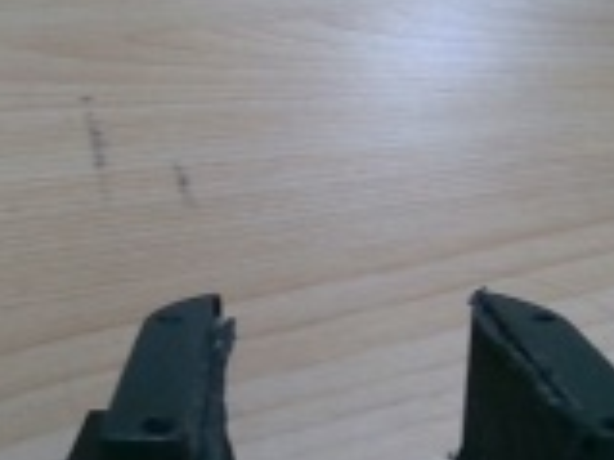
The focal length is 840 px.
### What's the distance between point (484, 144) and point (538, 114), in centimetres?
2.7

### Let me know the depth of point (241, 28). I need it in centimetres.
27.6

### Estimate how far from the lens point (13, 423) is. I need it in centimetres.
17.3

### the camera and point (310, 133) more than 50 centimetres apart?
No.

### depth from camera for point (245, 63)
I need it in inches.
10.4

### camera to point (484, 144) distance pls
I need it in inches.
10.2

